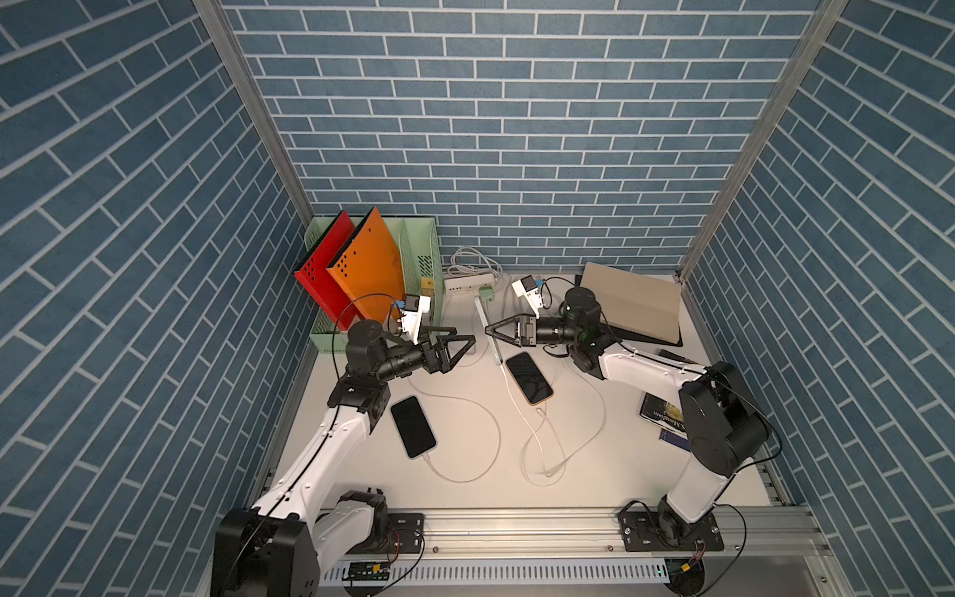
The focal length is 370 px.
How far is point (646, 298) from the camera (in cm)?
118.3
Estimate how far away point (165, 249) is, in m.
0.62
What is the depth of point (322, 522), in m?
0.56
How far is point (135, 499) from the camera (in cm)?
56.8
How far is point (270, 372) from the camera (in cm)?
91.6
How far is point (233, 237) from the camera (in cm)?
78.3
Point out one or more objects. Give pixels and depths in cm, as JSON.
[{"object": "phone in green case", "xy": [413, 429], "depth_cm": 87.1}, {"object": "red file folder", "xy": [313, 275], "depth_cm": 84.3}]
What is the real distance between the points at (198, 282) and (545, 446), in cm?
79.9
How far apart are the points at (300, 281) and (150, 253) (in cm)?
26.5
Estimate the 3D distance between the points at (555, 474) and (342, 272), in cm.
65.7
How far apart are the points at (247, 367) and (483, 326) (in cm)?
55.6
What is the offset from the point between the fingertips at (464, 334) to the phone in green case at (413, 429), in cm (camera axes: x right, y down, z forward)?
-13.3, 23.7, 13.4
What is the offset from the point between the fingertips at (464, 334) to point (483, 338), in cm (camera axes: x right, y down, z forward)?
3.8, 0.7, -0.2
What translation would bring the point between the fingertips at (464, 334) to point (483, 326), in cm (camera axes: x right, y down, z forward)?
3.7, -1.6, -0.1
